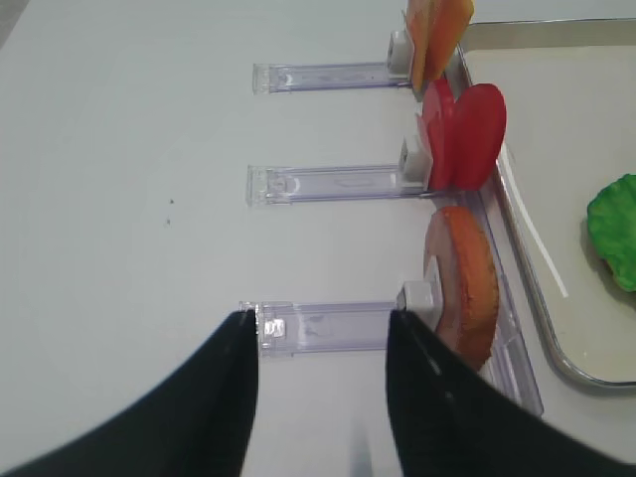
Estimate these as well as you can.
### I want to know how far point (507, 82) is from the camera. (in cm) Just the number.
46.3

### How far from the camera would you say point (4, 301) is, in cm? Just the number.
36.2

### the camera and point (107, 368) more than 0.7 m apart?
nope

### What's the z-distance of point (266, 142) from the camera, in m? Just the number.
0.441

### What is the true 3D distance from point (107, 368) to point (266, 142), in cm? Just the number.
22.3

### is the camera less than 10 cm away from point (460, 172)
nope

